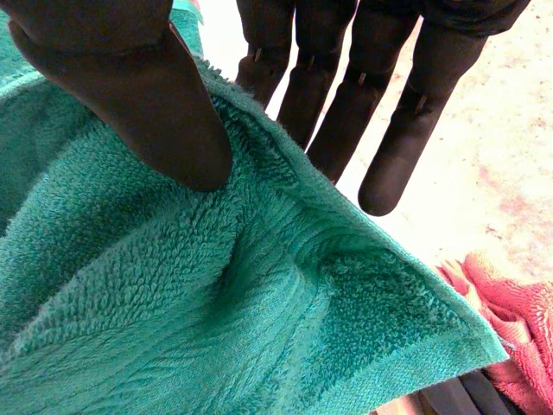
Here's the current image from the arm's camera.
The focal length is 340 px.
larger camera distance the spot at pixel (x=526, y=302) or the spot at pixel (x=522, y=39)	spot at pixel (x=522, y=39)
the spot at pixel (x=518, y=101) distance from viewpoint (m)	0.527
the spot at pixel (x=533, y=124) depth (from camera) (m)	0.522
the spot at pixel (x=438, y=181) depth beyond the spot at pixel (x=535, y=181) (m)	0.080
